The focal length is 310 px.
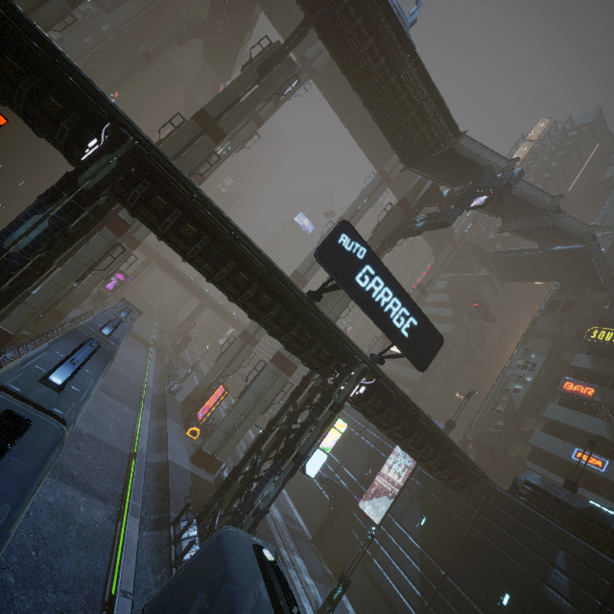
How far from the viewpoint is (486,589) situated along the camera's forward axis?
16859 mm

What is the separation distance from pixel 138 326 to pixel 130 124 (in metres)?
56.4

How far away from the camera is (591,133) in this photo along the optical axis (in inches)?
2307

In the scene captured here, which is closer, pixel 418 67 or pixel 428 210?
pixel 418 67

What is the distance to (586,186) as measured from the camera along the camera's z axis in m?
52.7

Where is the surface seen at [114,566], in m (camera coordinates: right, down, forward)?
(-7.62, 10.28, 12.16)

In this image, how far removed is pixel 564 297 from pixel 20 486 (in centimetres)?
4828

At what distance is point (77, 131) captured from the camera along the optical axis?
9.94 m

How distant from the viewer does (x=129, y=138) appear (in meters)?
10.9

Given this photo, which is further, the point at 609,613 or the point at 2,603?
the point at 609,613

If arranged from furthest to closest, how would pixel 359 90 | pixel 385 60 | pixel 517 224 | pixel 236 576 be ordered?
pixel 517 224
pixel 359 90
pixel 385 60
pixel 236 576

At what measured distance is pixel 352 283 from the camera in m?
12.1

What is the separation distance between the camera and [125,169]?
35.9 ft

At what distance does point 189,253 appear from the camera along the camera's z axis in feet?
39.2

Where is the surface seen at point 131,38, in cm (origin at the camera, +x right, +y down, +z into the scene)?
(-2739, -4195, 4803)

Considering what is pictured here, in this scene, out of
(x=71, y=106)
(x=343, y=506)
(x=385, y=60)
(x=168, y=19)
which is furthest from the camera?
(x=168, y=19)

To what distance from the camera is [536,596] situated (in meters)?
15.3

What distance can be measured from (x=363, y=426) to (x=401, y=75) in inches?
1145

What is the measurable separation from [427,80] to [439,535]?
30.2m

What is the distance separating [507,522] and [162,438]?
77.0 ft

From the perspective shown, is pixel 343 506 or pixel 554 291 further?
pixel 554 291

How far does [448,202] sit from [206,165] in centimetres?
2403

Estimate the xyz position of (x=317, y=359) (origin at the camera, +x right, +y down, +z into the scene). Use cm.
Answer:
(49, 252, 1479)
